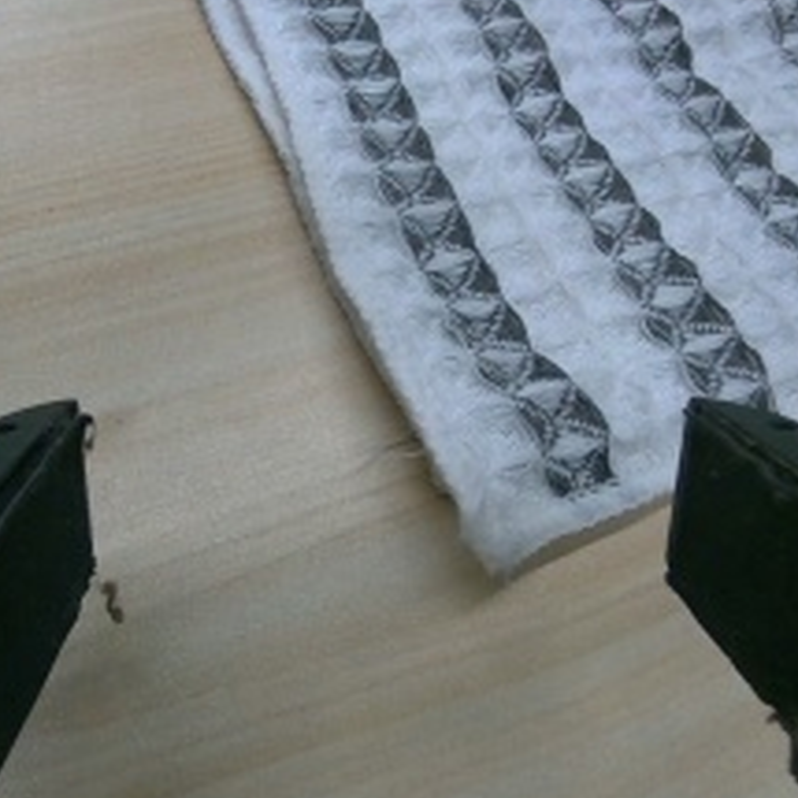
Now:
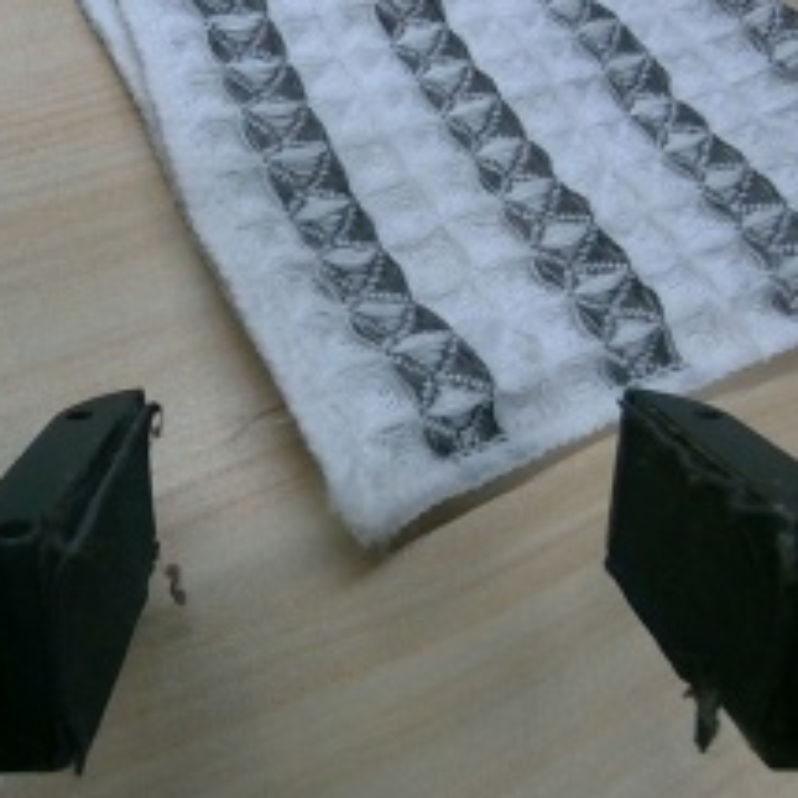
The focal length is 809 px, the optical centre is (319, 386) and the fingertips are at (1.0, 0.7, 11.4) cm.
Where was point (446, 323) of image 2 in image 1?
[563, 372]
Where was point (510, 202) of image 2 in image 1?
[622, 263]
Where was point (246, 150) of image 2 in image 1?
[381, 204]
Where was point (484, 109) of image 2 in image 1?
[597, 175]
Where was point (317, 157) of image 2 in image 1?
[445, 213]
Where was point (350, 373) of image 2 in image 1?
[478, 413]
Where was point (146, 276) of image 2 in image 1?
[288, 313]
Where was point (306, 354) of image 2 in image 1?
[438, 394]
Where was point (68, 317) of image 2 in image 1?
[217, 347]
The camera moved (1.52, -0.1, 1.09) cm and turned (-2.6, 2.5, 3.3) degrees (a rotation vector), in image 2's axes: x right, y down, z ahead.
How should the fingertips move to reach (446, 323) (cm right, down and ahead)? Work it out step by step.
In image 1: (563, 372)
Lens distortion: small
Without the rotation = (563, 372) rotated by (2.6, -2.5, -3.3) degrees = (523, 323)
Shift in x = 523 - 446 = 77 px
Pixels from centre = 523 - 319 = 204 px
Depth = (focal length * move right - pixels from centre * move ahead) / shift = (809 * 1.52 - 204 * 1.09) / 77 = (1229.68 - 222.36) / 77 = 1007.32 / 77 = 13.1 cm
Right of the camera = (x - centre x) * depth / focal length = (446 - 319) * 13.1 / 809 = 2.1 cm
Down from the camera = (y - centre y) * depth / focal length = (323 - 386) * 13.1 / 809 = -1.0 cm
From the fingertips = (right, down, depth) - fingertips = (2.1, -1.0, 13.1) - (1.0, 0.7, 11.4) = (1.1, -1.7, 1.7) cm
Between the fingers? no
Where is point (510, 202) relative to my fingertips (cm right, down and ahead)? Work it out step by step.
In image 1: (622, 263)
Lens distortion: small
Without the rotation = (622, 263) rotated by (2.6, -2.5, -3.3) degrees = (576, 211)
Shift in x = 576 - 510 = 66 px
Pixels from centre = 576 - 319 = 257 px
Depth = (focal length * move right - pixels from centre * move ahead) / shift = (809 * 1.52 - 257 * 1.09) / 66 = (1229.68 - 280.13) / 66 = 949.55 / 66 = 14.4 cm
Right of the camera = (x - centre x) * depth / focal length = (510 - 319) * 14.4 / 809 = 3.4 cm
Down from the camera = (y - centre y) * depth / focal length = (202 - 386) * 14.4 / 809 = -3.3 cm
From the fingertips = (right, down, depth) - fingertips = (3.4, -3.3, 14.4) - (1.0, 0.7, 11.4) = (2.4, -4.0, 3.0) cm
Between the fingers? no
